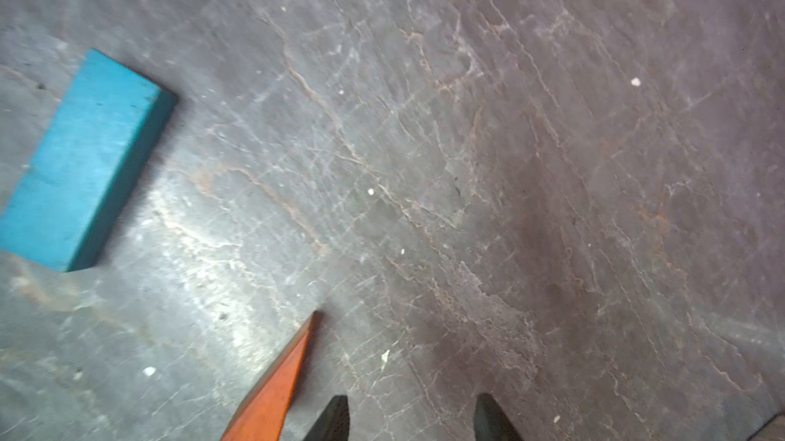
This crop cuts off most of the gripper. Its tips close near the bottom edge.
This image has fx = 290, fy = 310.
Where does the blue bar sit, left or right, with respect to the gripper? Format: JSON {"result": "left"}
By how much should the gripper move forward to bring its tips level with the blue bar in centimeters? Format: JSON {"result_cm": 6.6}
